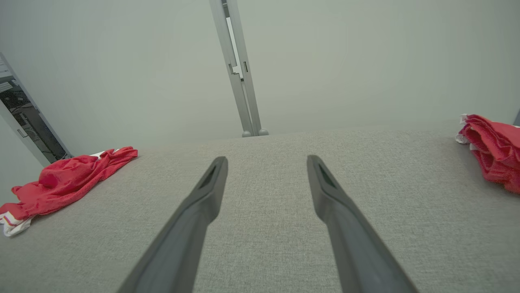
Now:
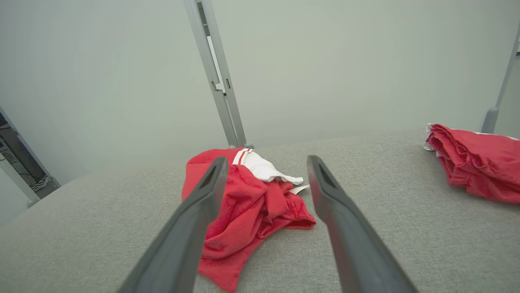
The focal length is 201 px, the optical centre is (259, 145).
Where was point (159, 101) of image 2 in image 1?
[175, 83]
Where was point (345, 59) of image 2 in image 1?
[372, 44]
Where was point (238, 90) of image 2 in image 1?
[255, 76]
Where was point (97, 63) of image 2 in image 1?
[115, 43]
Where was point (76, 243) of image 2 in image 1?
[95, 218]
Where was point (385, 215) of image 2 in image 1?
[414, 208]
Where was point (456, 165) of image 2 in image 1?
[497, 159]
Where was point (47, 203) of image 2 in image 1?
hidden
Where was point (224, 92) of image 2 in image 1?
[241, 78]
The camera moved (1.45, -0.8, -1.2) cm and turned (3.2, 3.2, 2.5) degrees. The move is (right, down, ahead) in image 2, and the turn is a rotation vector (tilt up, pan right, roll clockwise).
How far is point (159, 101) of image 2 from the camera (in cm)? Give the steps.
Match in image 1: (175, 83)
Lens distortion: small
Without the rotation = (175, 83) rotated by (-3.2, -3.2, -2.5) degrees = (160, 98)
Parallax in y = 98 - 101 = -3 px, too small to triangulate
Depth by eye ≈ 76.4 cm
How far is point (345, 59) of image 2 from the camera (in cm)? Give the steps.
Match in image 1: (372, 44)
Lens distortion: small
Without the rotation = (372, 44) rotated by (-3.2, -3.2, -2.5) degrees = (351, 56)
Parallax in x = 351 - 345 = 6 px, too small to triangulate
Depth by eye ≈ 64.6 cm
